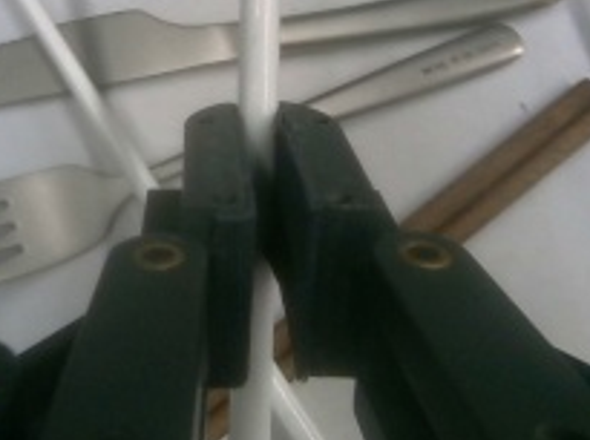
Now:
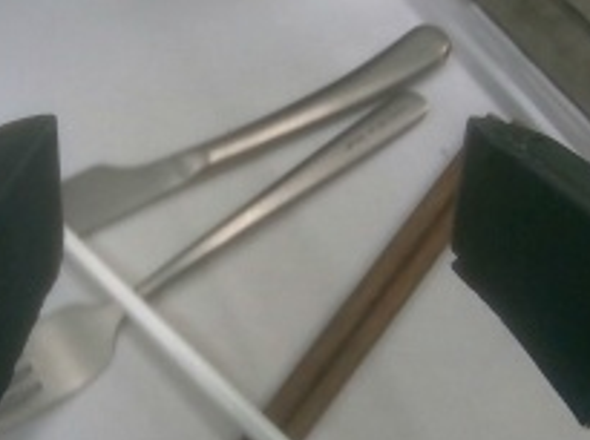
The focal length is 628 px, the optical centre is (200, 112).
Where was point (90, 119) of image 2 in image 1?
out of view
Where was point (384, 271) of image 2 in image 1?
[427, 221]
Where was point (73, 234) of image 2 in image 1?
[90, 84]
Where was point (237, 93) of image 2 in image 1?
out of view
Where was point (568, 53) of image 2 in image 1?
out of view
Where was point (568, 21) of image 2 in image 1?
out of view
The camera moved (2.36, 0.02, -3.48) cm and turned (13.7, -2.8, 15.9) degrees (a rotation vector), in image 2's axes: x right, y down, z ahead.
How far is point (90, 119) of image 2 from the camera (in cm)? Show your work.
In image 1: out of view, so can't triangulate
Depth by eye: about 22.6 cm
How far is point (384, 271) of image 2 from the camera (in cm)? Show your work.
In image 1: (427, 221)
Lens distortion: small
Corrected for the turn = (427, 221) rotated by (-13.7, 2.8, -15.9) degrees = (522, 308)
Parallax in x = 522 - 384 = 138 px
Pixels from centre = 522 - 200 = 322 px
Depth = (focal length * move right - pixels from centre * move ahead) / parallax = (628 * 2.36 - 322 * (-3.48)) / 138 = (1482.08 - (-1120.56)) / 138 = 2602.64 / 138 = 18.9 cm
